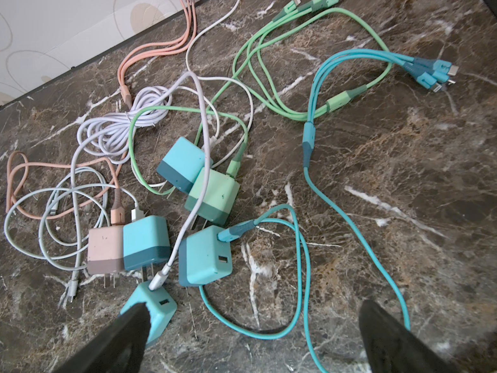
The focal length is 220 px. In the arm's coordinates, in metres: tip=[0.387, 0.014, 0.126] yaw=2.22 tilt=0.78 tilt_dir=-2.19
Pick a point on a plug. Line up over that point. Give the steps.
Plug: at (204, 254)
Spot straight below the gripper: (286, 281)
Offset right in the picture ~ -0.064 m
Offset up in the picture ~ 0.023 m
Picture right, in the arm's axes = (cos(yaw), sin(yaw)) = (cos(2.22), sin(2.22)) = (-0.605, 0.797)
Picture up, in the arm's axes = (-sin(yaw), cos(yaw)) = (-0.797, -0.605)
Move = offset right * picture right + offset up * picture up = -0.064 * (-0.605, 0.797) + 0.023 * (-0.797, -0.605) = (0.020, -0.065) m
Target = tip + move = (0.387, 0.014) + (0.020, -0.065) = (0.407, -0.051) m
Length of the move = sqrt(0.020**2 + (-0.065)**2) = 0.068 m
Lined up before moving (within 0.02 m)? 0.068 >= 0.02, so no
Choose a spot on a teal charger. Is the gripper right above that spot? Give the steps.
Teal charger: at (147, 248)
Spot straight below the gripper: (286, 281)
Offset right in the picture ~ -0.134 m
Offset up in the picture ~ 0.028 m
Picture right, in the arm's axes = (cos(yaw), sin(yaw)) = (cos(2.22), sin(2.22)) = (-0.605, 0.797)
Picture up, in the arm's axes = (-sin(yaw), cos(yaw)) = (-0.797, -0.605)
Move = offset right * picture right + offset up * picture up = -0.134 * (-0.605, 0.797) + 0.028 * (-0.797, -0.605) = (0.059, -0.124) m
Target = tip + move = (0.387, 0.014) + (0.059, -0.124) = (0.446, -0.110) m
Length of the move = sqrt(0.059**2 + (-0.124)**2) = 0.137 m
Lined up (within 0.02 m)? 0.137 >= 0.02, so no
